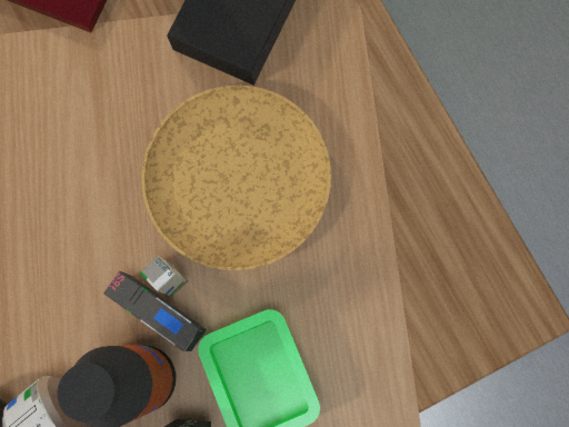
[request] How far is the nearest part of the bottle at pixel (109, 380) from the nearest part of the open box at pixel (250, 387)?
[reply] roughly 2.3 cm
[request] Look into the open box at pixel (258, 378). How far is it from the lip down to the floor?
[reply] roughly 2.2 cm
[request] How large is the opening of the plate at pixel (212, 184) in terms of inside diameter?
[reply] roughly 13.4 cm
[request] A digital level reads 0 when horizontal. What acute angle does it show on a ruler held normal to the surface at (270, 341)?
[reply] roughly 90°
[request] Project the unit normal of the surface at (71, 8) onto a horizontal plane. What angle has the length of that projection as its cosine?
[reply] roughly 90°
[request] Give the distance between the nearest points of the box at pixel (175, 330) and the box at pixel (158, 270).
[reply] roughly 0.5 cm
